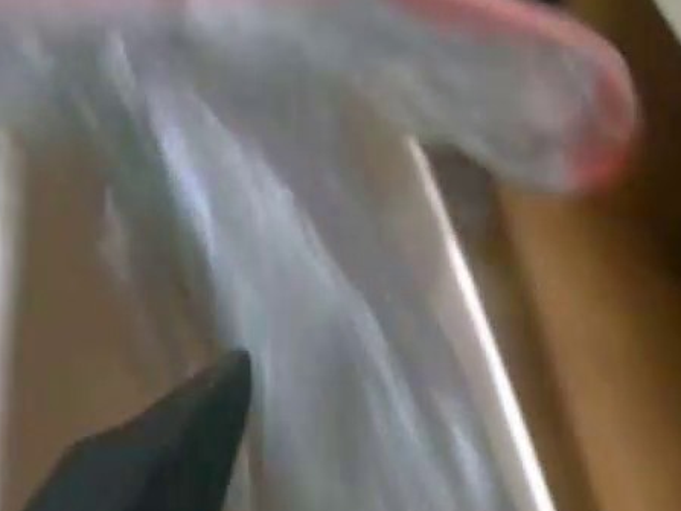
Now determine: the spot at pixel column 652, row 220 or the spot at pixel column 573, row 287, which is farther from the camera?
The spot at pixel column 652, row 220.
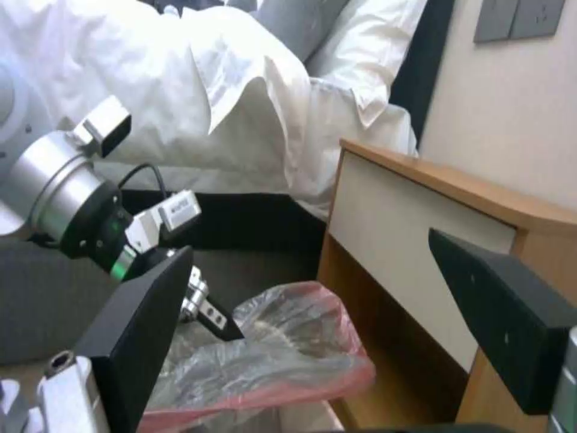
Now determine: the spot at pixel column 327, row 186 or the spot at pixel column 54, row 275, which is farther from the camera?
The spot at pixel column 327, row 186.
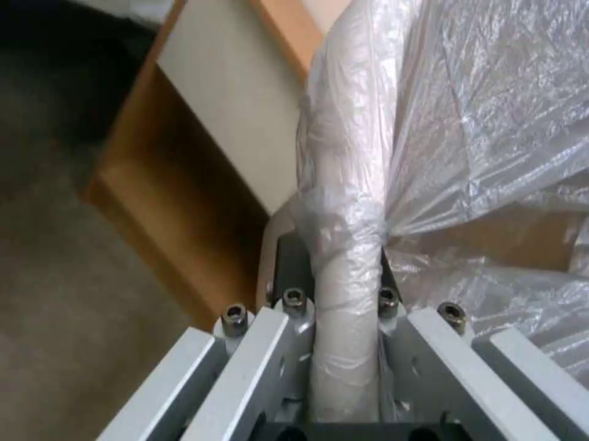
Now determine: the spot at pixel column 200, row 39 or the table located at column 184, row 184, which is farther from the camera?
The table located at column 184, row 184.
